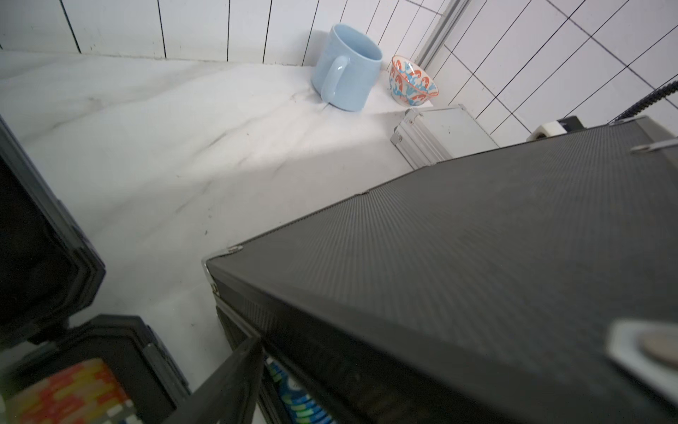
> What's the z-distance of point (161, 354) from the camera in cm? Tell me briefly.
Point (161, 354) sits 12.4 cm from the camera.
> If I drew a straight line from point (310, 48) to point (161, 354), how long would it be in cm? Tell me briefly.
The distance separating point (310, 48) and point (161, 354) is roughly 47.5 cm.
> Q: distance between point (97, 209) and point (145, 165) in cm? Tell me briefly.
Measured point to point, point (97, 209) and point (145, 165) are 5.1 cm apart.
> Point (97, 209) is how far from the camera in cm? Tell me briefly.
Along the camera's viewing axis, point (97, 209) is 18.2 cm out.
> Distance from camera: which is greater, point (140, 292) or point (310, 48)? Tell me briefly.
Looking at point (140, 292) and point (310, 48), the one further back is point (310, 48).
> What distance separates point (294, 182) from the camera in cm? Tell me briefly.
Along the camera's viewing axis, point (294, 182) is 28.2 cm out.
